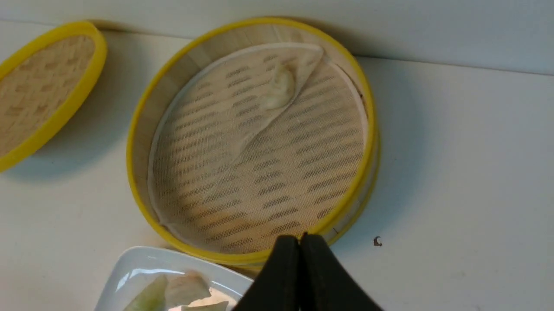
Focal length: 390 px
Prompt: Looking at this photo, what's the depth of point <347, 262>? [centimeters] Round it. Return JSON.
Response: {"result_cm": 39}

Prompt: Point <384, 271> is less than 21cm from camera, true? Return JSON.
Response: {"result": false}

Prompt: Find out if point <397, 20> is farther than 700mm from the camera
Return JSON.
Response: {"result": false}

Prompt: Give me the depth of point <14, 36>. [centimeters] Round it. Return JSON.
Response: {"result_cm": 70}

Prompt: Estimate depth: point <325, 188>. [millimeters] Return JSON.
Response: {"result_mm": 388}

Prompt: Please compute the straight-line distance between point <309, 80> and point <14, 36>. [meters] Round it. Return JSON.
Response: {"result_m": 0.59}

